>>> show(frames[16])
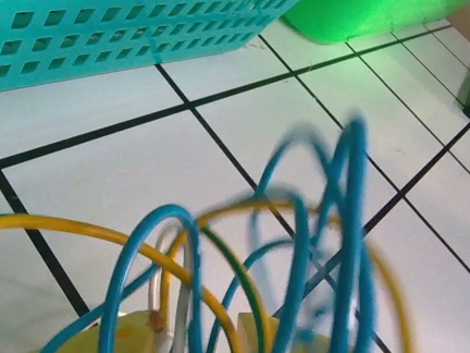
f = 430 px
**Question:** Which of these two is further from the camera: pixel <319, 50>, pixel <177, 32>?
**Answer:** That's pixel <319, 50>.

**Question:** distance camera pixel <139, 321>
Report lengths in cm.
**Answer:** Pixel <139, 321> sits about 8.3 centimeters away.

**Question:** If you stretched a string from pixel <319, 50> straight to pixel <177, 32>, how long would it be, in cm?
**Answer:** Just about 16.7 centimeters.

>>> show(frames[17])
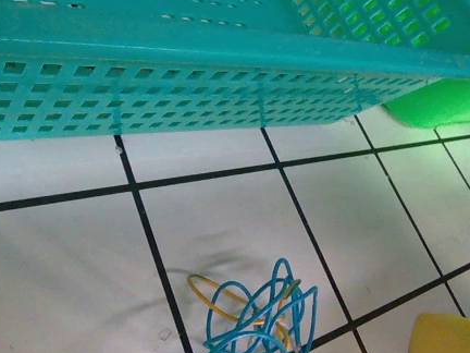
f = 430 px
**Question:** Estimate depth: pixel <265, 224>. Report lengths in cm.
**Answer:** The camera is 24.2 centimeters from pixel <265, 224>.

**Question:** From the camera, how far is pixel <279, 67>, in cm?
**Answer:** It's 13.7 centimeters away.

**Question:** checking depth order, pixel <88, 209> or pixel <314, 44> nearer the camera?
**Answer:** Pixel <314, 44> is closer.

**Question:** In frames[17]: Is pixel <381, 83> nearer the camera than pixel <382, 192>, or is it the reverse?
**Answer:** I'd say pixel <381, 83>.

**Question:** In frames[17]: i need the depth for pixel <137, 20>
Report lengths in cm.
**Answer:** Roughly 10.8 centimeters from the viewpoint.

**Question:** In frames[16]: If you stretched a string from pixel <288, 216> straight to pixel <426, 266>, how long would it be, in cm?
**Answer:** Around 8.9 centimeters, point to point.

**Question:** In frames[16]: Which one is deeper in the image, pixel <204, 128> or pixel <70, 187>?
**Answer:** Probably pixel <204, 128>.

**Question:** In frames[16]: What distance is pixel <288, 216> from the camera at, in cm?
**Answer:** I'd say 20.4 centimeters.

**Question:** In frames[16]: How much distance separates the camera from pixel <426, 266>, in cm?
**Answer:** Depth: 23.9 centimeters.

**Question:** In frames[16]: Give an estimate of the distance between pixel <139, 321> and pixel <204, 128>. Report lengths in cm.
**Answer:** I'd say 13.6 centimeters.

